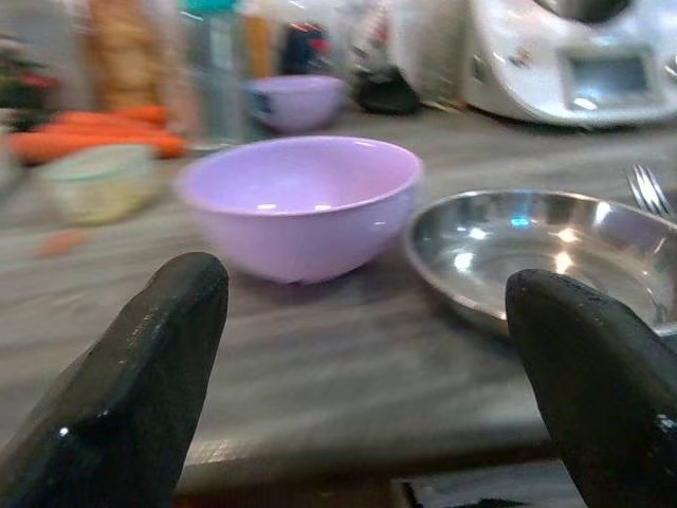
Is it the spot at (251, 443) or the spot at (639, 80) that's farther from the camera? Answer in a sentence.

Between the spot at (251, 443) and the spot at (639, 80), the greater distance from the camera belongs to the spot at (639, 80).

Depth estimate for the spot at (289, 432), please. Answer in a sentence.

The camera's distance to the spot at (289, 432) comes out to 0.17 metres.

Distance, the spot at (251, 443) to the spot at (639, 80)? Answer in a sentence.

Measured in 3D, the distance from the spot at (251, 443) to the spot at (639, 80) is 0.61 metres.

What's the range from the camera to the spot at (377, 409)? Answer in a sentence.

The spot at (377, 409) has a depth from the camera of 0.17 metres.

